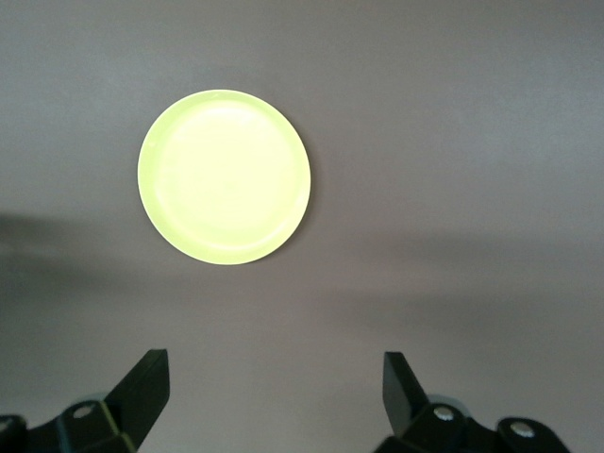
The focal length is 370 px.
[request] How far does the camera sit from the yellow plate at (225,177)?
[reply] 39.7 centimetres, roughly.
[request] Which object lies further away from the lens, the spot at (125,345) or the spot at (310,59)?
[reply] That would be the spot at (125,345).
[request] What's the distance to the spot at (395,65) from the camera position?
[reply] Its depth is about 37.5 centimetres.
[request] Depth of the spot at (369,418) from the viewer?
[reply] Looks like 44.3 centimetres.
